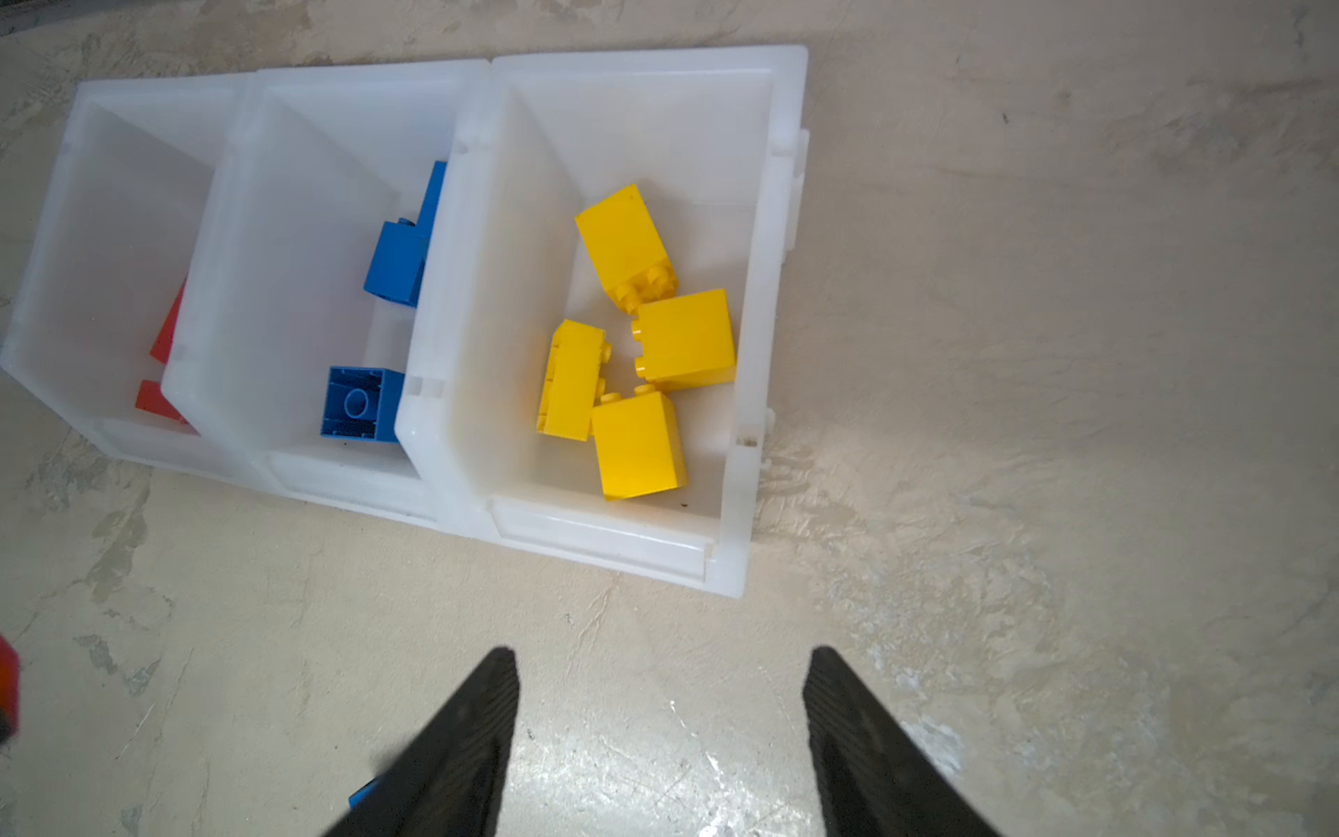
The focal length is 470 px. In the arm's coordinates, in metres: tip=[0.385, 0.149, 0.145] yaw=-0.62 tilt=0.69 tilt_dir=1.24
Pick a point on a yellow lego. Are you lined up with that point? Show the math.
Yellow lego: pixel (634, 268)
Where the gripper would land, going straight down: (714, 596)
Error right in the picture ≈ -0.031 m
Error up in the picture ≈ 0.130 m
Picture right, in the arm's axes = (cos(yaw), sin(yaw)) = (cos(-0.62), sin(-0.62)) = (0.814, -0.581)
Picture up, in the arm's axes = (-sin(yaw), cos(yaw)) = (0.581, 0.814)
Move = error right · picture right + error up · picture up = -0.031 · (0.814, -0.581) + 0.130 · (0.581, 0.814) = (0.050, 0.124) m
Target = tip + move = (0.385, 0.149) + (0.050, 0.124) = (0.435, 0.273) m
Distance to move = √(0.050² + 0.124²) = 0.134 m
Lined up (within 0.02 m)? 0.134 ≥ 0.02, so no
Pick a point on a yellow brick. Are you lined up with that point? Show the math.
Yellow brick: pixel (574, 385)
Where the gripper would land, going straight down: (714, 596)
Error right in the picture ≈ -0.059 m
Error up in the picture ≈ 0.083 m
Picture right, in the arm's axes = (cos(yaw), sin(yaw)) = (cos(-0.62), sin(-0.62)) = (0.814, -0.581)
Picture up, in the arm's axes = (-sin(yaw), cos(yaw)) = (0.581, 0.814)
Move = error right · picture right + error up · picture up = -0.059 · (0.814, -0.581) + 0.083 · (0.581, 0.814) = (0.000, 0.102) m
Target = tip + move = (0.385, 0.149) + (0.000, 0.102) = (0.385, 0.251) m
Distance to move = √(0.000² + 0.102²) = 0.102 m
Lined up (within 0.02 m)? 0.102 ≥ 0.02, so no
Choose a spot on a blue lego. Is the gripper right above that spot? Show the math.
Blue lego: pixel (360, 393)
Where the gripper would land, going straight down: (714, 596)
Error right in the picture ≈ -0.171 m
Error up in the picture ≈ 0.084 m
Picture right, in the arm's axes = (cos(yaw), sin(yaw)) = (cos(-0.62), sin(-0.62)) = (0.814, -0.581)
Picture up, in the arm's axes = (-sin(yaw), cos(yaw)) = (0.581, 0.814)
Move = error right · picture right + error up · picture up = -0.171 · (0.814, -0.581) + 0.084 · (0.581, 0.814) = (-0.090, 0.168) m
Target = tip + move = (0.385, 0.149) + (-0.090, 0.168) = (0.295, 0.317) m
Distance to move = √((-0.090)² + 0.168²) = 0.191 m
Lined up (within 0.02 m)? 0.191 ≥ 0.02, so no
